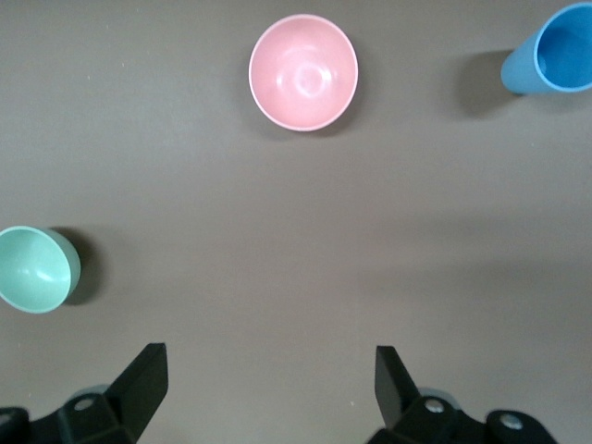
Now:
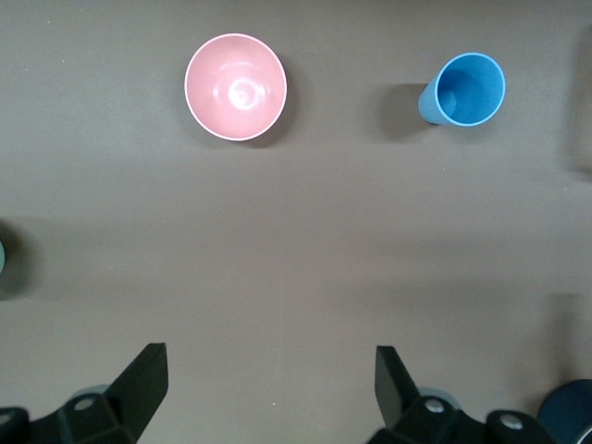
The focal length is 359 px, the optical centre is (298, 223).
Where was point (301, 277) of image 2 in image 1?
[376, 271]
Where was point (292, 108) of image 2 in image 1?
[361, 91]
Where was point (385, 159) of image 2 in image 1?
[464, 138]
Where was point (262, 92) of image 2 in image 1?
[328, 77]
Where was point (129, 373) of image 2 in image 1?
on the gripper
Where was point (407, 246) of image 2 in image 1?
[492, 232]
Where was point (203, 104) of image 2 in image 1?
[267, 94]
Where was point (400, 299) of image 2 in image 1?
[487, 289]
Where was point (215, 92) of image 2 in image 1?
[278, 81]
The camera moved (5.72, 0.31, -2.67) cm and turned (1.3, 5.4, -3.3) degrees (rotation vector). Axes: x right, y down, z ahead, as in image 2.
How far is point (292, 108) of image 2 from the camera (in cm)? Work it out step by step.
In image 1: (361, 91)
Lens distortion: small
Corrected for the turn = (361, 91) rotated by (-1.3, -5.4, 3.3) degrees = (333, 105)
Shift in x = 333 - 292 = 41 px
Pixels from centre = 333 - 298 = 35 px
Depth = (focal length * move right - pixels from centre * move ahead) / shift = (359 * 5.72 - 35 * (-2.67)) / 41 = (2053.48 - (-93.45)) / 41 = 2146.93 / 41 = 52.4 cm
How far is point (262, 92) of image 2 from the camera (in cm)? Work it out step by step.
In image 1: (328, 77)
Lens distortion: small
Corrected for the turn = (328, 77) rotated by (-1.3, -5.4, 3.3) degrees = (302, 88)
Shift in x = 302 - 262 = 40 px
Pixels from centre = 302 - 298 = 4 px
Depth = (focal length * move right - pixels from centre * move ahead) / shift = (359 * 5.72 - 4 * (-2.67)) / 40 = (2053.48 - (-10.68)) / 40 = 2064.16 / 40 = 51.6 cm
